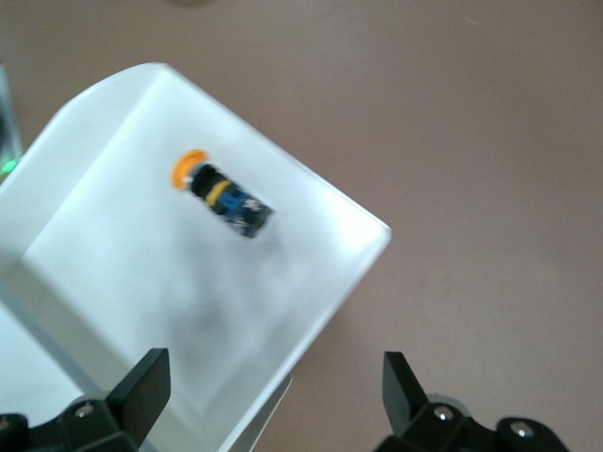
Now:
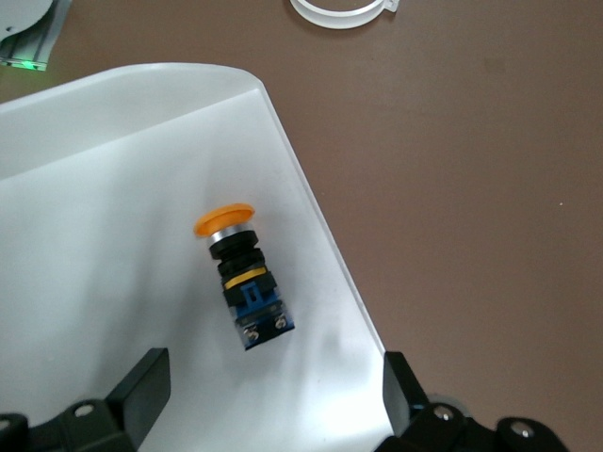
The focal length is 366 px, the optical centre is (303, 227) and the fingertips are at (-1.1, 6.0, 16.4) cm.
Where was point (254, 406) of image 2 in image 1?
[277, 274]
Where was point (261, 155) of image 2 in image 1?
[193, 115]
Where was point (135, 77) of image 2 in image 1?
[76, 109]
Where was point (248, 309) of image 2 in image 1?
[231, 211]
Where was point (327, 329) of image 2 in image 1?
[297, 200]
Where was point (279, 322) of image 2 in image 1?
[253, 207]
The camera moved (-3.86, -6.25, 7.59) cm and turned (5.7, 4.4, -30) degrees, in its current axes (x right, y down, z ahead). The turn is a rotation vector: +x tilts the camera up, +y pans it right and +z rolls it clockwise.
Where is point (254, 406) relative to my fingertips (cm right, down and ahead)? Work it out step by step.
In image 1: (277, 274)
Lens distortion: small
With the camera's turn undone = (277, 274) rotated by (-5.7, -4.4, 30) degrees = (219, 283)
Disparity in y = 283 - 406 = -123 px
Pixels from centre = 283 - 227 = 56 px
Depth = (focal length * move down - pixels from centre * move ahead) / disparity = (366 * (-6.25) - 56 * 7.59) / (-123) = (-2287.5 - 425.04) / (-123) = -2712.54 / (-123) = 22.1 cm
Right of the camera = (x - centre x) * depth / focal length = (254 - 303) * 22.1 / 366 = -3.0 cm
Down from the camera = (y - centre y) * depth / focal length = (406 - 227) * 22.1 / 366 = 10.8 cm
From the fingertips = (right, down, depth) - fingertips = (-3.0, 10.8, 22.1) - (-1.1, 6.0, 16.4) = (-1.9, 4.8, 5.7) cm
Would the fingertips close on that exact spot? no
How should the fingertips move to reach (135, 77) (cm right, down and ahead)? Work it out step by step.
In image 1: (76, 109)
Lens distortion: small, but the point shifts too little to triangulate reliably
Depth by eye ≈ 20.9 cm
Right of the camera ≈ -9.7 cm
Down from the camera ≈ -8.7 cm
From the fingertips = (right, down, depth) - fingertips = (-9.7, -8.7, 20.9) - (-1.1, 6.0, 16.4) = (-8.6, -14.7, 4.5) cm
Would the fingertips close on that exact spot? no
